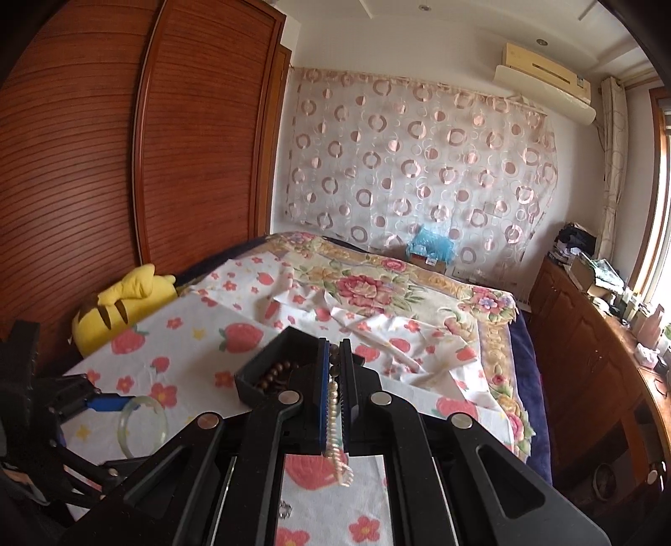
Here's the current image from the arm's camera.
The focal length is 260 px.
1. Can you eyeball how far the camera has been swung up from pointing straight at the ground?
63 deg
